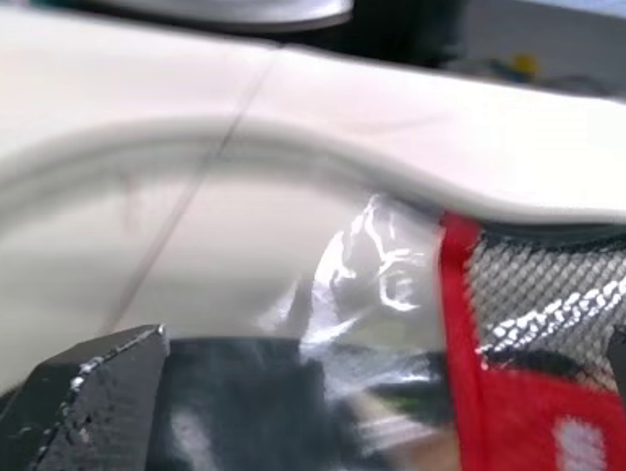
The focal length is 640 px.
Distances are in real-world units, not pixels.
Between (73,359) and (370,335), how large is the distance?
0.198m

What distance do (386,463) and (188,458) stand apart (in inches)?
2.58

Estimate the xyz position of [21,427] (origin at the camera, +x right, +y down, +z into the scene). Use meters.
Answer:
(-0.030, 0.020, 0.064)

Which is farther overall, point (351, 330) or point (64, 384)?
point (351, 330)

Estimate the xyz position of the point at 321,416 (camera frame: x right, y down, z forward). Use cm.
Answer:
(0.3, 6.5, 22.3)

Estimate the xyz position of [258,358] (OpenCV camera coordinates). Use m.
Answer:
(-0.021, 0.048, 0.246)

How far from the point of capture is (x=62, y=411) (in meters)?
0.066

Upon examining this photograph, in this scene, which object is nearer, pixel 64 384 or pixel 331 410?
pixel 64 384

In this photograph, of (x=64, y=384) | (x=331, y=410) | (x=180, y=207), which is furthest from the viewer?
(x=180, y=207)

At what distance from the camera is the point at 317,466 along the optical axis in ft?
0.667

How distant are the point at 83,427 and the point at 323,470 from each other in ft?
0.485

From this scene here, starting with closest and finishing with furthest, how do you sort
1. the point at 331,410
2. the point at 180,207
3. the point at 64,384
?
the point at 64,384 < the point at 331,410 < the point at 180,207

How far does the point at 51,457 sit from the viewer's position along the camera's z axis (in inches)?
2.43

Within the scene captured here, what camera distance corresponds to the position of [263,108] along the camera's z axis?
19.13 inches

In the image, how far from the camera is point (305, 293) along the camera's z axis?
289 millimetres

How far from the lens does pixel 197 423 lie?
21.2cm

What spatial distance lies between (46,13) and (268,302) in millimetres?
510

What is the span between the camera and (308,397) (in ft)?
0.757

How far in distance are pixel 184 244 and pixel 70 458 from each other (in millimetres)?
256

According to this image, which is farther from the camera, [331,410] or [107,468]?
[331,410]

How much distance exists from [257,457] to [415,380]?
0.236 feet

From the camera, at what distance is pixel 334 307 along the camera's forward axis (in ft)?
0.921

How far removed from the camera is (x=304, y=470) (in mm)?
201
